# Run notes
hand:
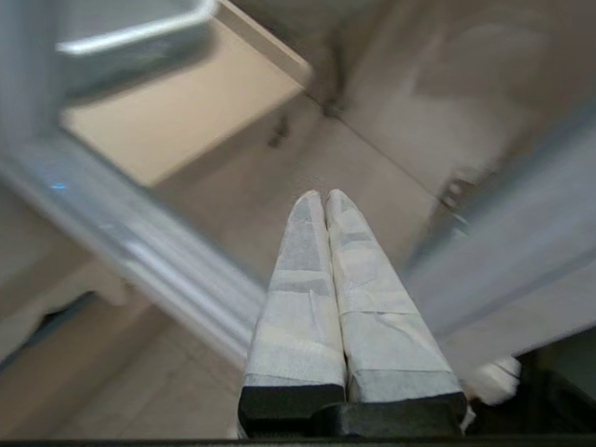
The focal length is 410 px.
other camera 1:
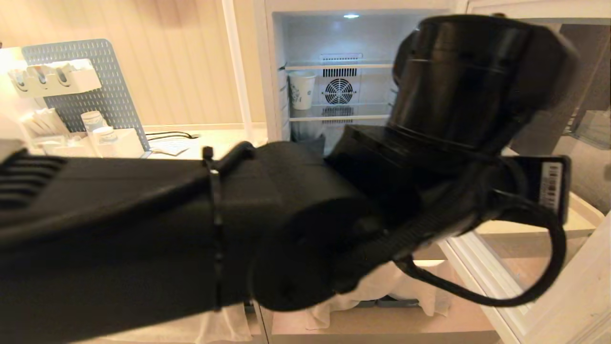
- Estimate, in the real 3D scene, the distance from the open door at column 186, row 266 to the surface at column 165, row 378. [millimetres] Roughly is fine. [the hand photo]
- Around 1047 mm
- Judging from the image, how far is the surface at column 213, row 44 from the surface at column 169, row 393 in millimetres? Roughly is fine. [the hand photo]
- Around 1004 mm
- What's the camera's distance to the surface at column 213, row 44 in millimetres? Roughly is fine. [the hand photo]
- Around 634 mm
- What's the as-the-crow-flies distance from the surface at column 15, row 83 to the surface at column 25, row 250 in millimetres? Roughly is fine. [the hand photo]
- Around 142 mm
